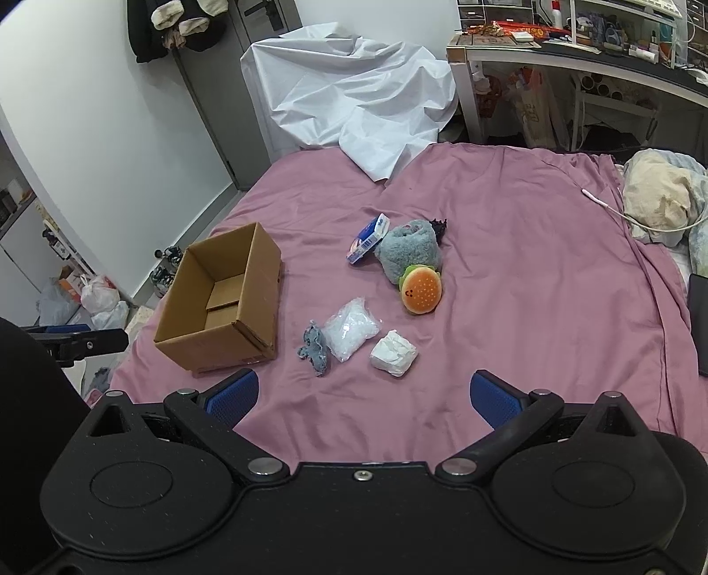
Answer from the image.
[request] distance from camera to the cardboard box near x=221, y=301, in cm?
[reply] Approx. 54.1 cm.
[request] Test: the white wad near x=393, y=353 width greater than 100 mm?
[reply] No.
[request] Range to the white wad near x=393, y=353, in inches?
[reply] Approx. 14.1 in.
